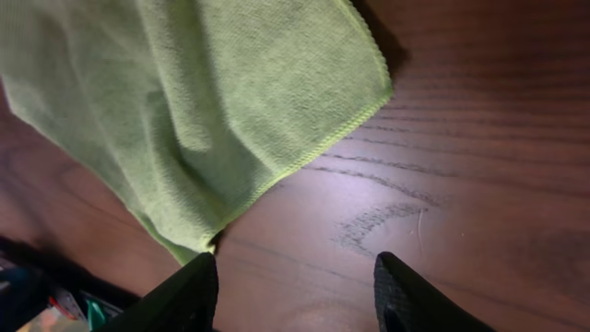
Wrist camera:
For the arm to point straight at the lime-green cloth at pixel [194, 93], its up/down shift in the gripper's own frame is 0.039 m up.
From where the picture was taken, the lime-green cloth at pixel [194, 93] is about 0.164 m away.
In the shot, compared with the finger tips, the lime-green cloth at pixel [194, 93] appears higher.
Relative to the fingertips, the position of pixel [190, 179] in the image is higher.
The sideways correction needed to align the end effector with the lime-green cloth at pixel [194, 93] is 0.054 m to the left.
